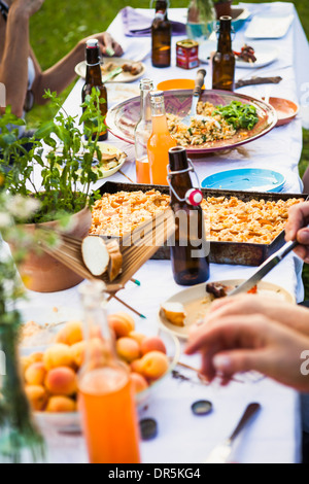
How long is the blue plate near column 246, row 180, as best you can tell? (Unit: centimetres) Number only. 18.3
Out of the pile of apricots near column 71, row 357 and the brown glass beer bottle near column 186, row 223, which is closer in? pile of apricots
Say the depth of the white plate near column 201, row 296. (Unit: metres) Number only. 1.573
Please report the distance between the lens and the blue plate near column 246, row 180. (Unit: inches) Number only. 79.3
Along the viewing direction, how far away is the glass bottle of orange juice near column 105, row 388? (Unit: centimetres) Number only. 116.9
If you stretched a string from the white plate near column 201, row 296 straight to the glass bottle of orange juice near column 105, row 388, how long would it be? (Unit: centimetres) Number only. 43.9
